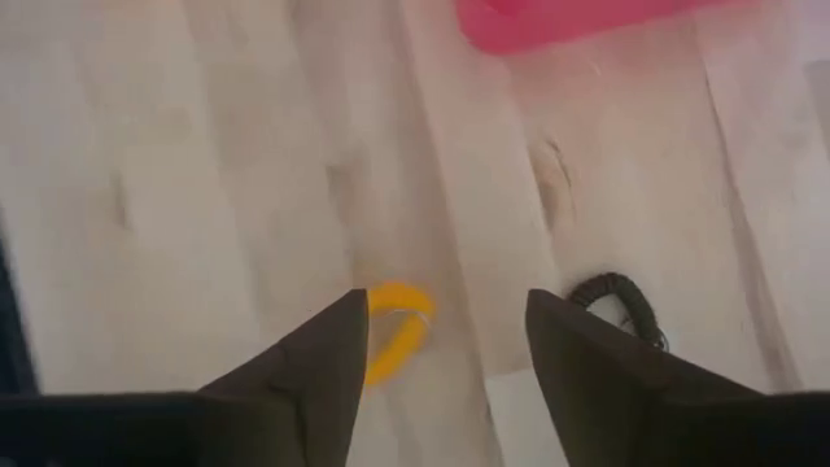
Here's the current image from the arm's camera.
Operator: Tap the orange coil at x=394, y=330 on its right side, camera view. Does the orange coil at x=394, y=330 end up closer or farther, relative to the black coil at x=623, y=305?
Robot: Farther.
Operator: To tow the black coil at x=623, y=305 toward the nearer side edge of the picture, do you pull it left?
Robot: No.
